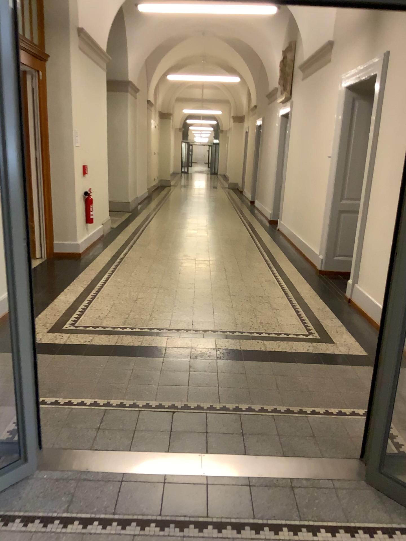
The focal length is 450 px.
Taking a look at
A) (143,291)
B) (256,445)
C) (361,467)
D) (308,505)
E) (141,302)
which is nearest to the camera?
(308,505)

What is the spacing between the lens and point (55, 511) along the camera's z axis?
6.25 feet

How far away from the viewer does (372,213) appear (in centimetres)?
458

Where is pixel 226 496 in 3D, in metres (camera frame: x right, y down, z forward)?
(0.11, 1.05, 2.04)

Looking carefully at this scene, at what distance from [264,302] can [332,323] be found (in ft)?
2.59

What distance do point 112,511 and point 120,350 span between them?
1.65 meters

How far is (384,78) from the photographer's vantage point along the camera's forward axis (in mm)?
4270

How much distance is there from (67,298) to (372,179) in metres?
3.35

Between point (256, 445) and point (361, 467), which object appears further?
point (256, 445)

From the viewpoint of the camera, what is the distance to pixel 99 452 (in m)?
2.28

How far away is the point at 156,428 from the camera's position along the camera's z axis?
2521 millimetres

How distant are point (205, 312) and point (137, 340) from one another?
903mm

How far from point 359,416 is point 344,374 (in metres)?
0.53

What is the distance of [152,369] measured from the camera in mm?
3225

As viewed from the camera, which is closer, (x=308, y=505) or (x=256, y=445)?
(x=308, y=505)

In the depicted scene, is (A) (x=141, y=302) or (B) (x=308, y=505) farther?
(A) (x=141, y=302)

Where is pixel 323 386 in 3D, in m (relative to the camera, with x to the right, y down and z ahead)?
(0.82, 0.83, 3.06)

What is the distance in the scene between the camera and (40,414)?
259 centimetres

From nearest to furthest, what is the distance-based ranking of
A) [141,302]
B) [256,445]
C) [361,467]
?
[361,467] < [256,445] < [141,302]

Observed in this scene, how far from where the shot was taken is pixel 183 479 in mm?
2121

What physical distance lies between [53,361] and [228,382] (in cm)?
131

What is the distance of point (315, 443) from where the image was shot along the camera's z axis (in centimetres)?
244

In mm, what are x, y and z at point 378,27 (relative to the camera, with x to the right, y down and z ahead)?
(1772, -2384, 4520)
